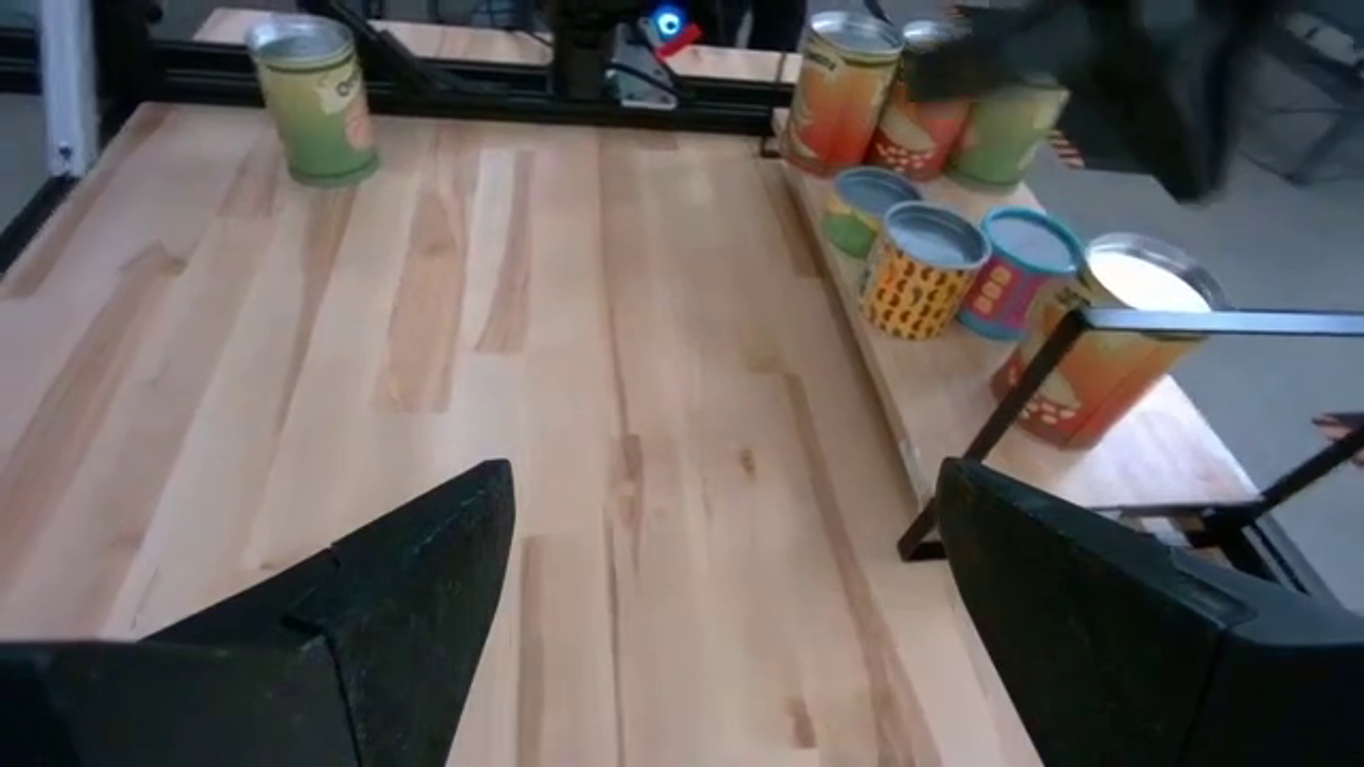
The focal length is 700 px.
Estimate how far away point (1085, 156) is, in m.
2.487
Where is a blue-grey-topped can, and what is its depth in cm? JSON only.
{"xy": [1034, 246], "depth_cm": 41.9}
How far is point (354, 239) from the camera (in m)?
0.491
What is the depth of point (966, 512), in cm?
9.8
